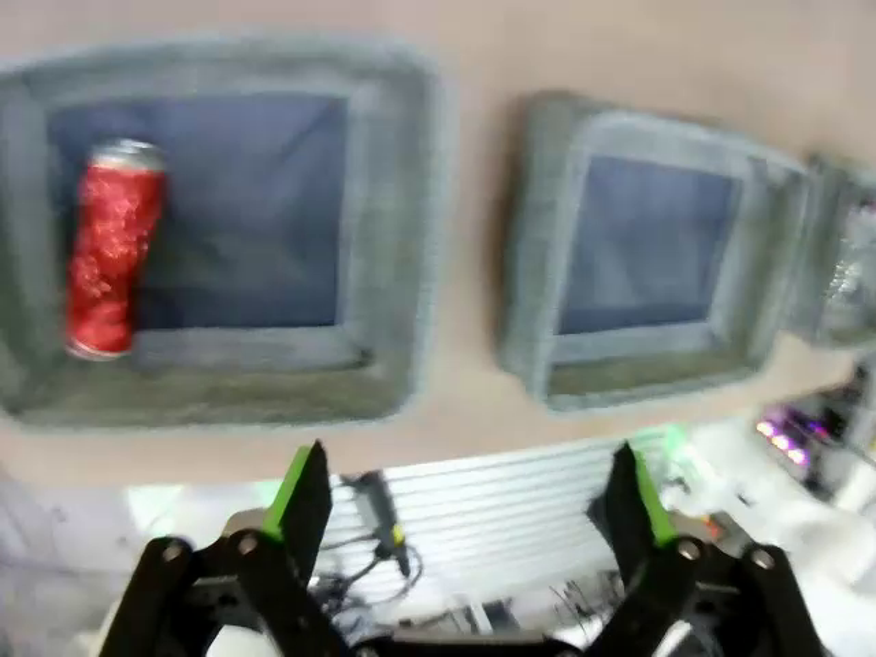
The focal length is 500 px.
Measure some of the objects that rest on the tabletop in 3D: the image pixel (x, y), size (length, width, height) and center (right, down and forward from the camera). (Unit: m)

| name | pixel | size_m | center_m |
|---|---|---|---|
| gray fabric bin | [648, 256] | [0.288, 0.227, 0.085] | [0.196, -0.055, 0.376] |

